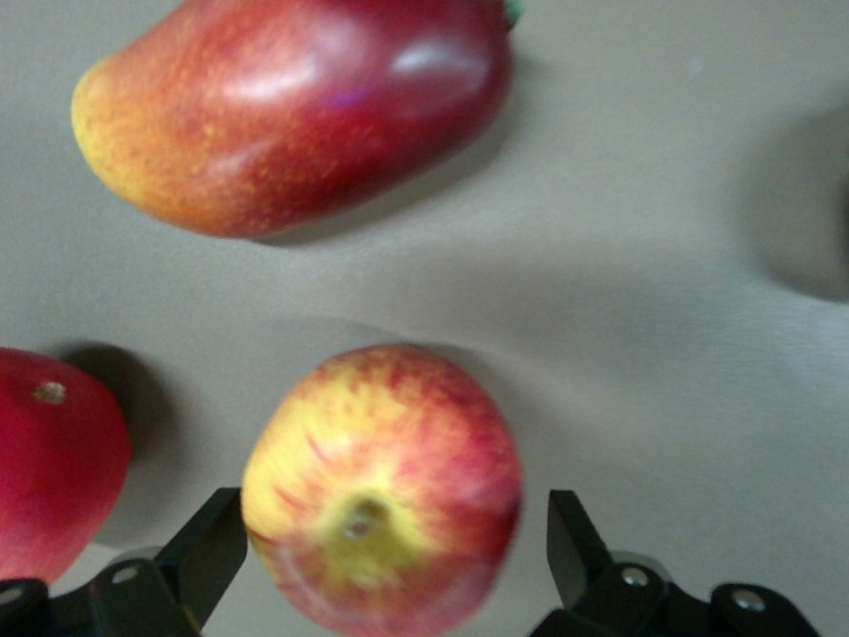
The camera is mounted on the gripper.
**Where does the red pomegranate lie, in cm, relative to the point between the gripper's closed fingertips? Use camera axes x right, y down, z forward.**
[-9.3, -2.4, -2.4]

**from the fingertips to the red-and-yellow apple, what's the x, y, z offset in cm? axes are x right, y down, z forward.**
[0.0, -2.1, -4.7]

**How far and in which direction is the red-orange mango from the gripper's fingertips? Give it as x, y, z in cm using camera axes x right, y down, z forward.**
[-2.1, -11.2, -4.6]

